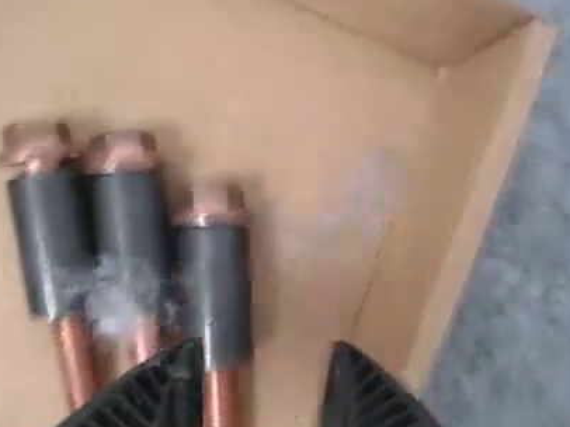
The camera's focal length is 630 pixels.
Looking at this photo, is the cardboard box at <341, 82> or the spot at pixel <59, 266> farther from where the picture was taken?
The cardboard box at <341, 82>
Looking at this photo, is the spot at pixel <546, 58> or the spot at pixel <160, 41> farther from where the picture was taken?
The spot at pixel <160, 41>
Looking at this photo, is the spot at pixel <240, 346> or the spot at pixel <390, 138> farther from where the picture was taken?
The spot at pixel <390, 138>
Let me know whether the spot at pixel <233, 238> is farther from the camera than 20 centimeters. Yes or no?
No
